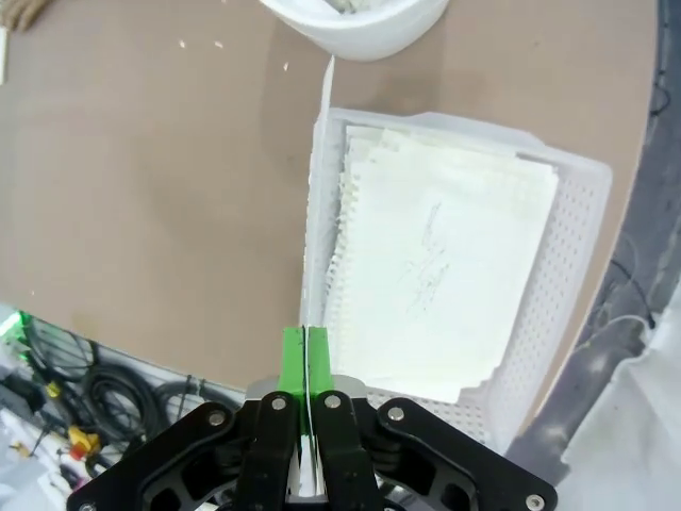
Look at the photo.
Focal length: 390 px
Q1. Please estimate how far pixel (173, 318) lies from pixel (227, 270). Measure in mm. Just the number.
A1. 100

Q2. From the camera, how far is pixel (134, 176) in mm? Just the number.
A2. 354

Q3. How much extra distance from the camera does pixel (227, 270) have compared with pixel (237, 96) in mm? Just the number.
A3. 65

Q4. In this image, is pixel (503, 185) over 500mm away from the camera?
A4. no

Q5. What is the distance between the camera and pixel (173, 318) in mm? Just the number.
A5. 412

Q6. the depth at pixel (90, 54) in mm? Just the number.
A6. 309

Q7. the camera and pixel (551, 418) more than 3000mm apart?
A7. no

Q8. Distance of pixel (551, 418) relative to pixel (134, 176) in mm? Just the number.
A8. 1796

